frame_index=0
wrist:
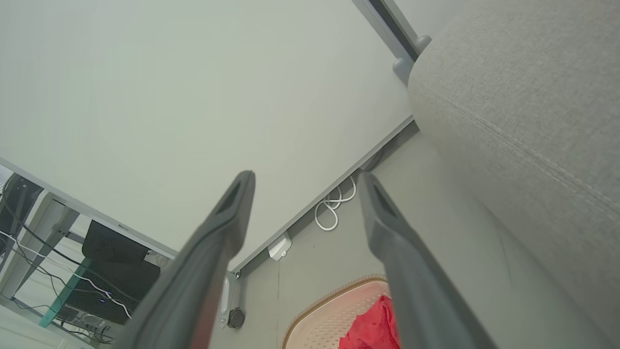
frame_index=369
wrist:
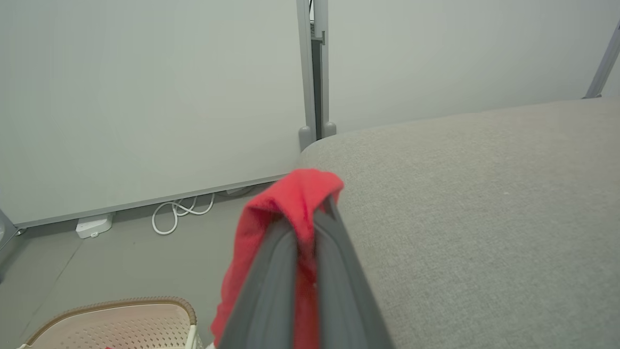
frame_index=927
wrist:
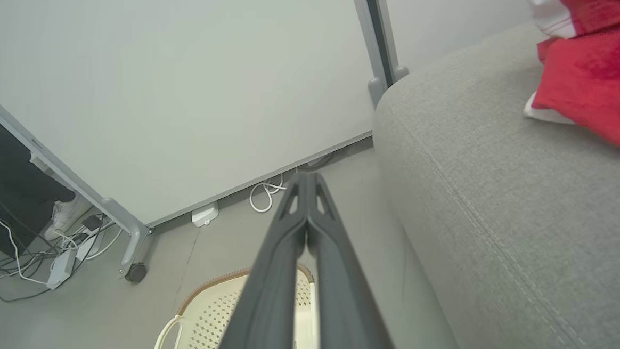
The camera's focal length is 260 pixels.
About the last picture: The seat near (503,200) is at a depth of 9 in.
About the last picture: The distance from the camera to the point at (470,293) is 9 in.
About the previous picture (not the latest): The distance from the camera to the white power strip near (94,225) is 32 in.
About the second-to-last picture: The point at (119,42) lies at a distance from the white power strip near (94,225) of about 23 in.
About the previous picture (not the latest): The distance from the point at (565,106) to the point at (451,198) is 18 in.
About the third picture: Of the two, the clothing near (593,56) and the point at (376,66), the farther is the point at (376,66).
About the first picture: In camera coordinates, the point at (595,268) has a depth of 7 in.
